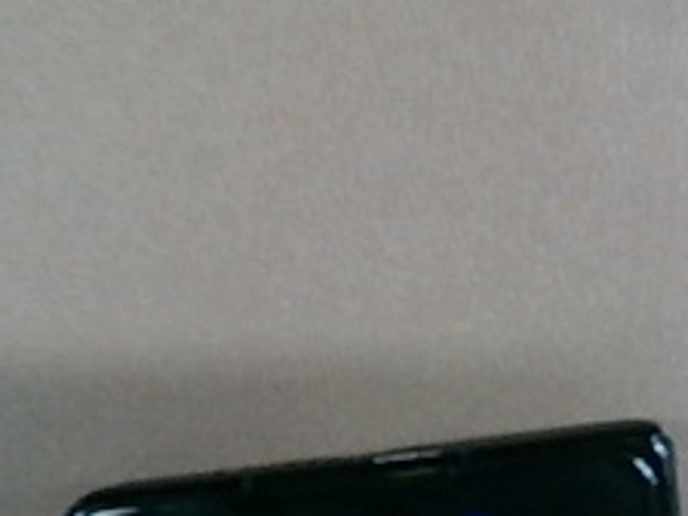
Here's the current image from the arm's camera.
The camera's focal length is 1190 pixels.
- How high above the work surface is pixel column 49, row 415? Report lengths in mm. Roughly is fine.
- Its height is 0mm.
